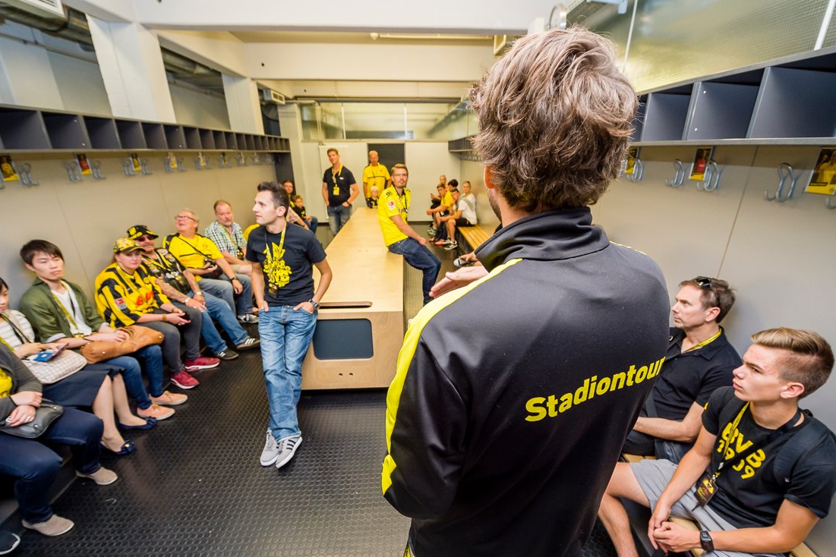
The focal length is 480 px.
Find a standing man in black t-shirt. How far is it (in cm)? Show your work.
Position in the image: (283, 312)
Opposite edges: (279, 185), (283, 465)
Apparent span = √((283 − 279)² + (465 − 185)²) = 280 px
True span ≈ 157.2 cm
Depth = focal length × true span ÷ apparent span = 480 × 157.2 ÷ 280 = 269.5 cm
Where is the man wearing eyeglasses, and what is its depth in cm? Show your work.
Position in the image: (686, 371)
Opposite edges: (657, 456), (720, 280)
Apparent span = √((720 − 657)² + (456 − 280)²) = 187 px
True span ≈ 79.9 cm
Depth = focal length × true span ÷ apparent span = 480 × 79.9 ÷ 187 = 205.1 cm
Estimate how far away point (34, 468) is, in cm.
199.4
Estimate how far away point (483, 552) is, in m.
1.100
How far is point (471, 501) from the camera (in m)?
1.068
